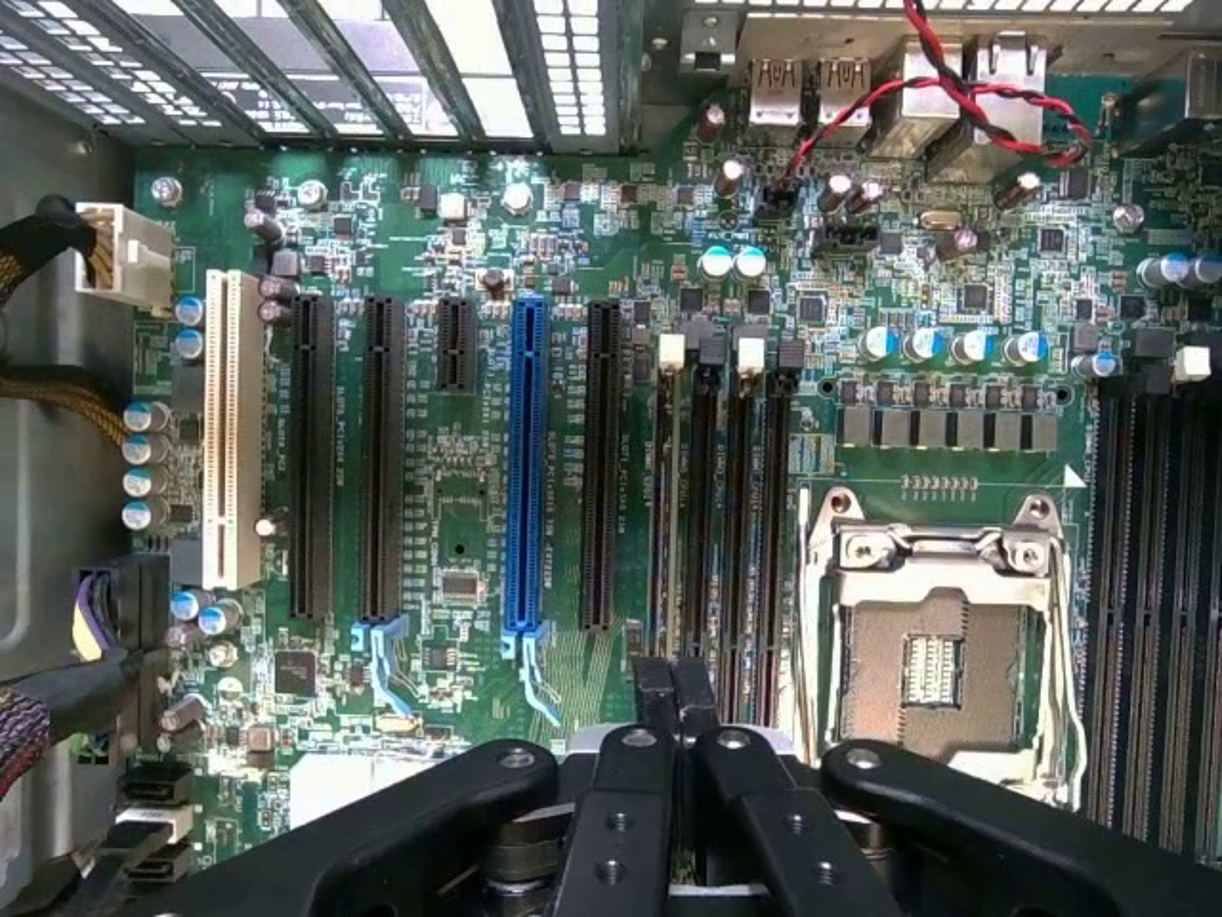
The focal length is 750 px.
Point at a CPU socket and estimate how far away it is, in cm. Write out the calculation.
Location: (934, 660)
Edge pixels: (795, 642), (1070, 650)
Size in pixels = √((1070 - 795)² + (650 - 642)²) = 275 px
Real size ≈ 7.7 cm
Depth = focal length × real size / size in pixels = 750 × 7.7 / 275 = 21.0 cm
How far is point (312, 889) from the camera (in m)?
0.074
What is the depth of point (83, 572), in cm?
19.1
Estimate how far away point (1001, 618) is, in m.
0.210
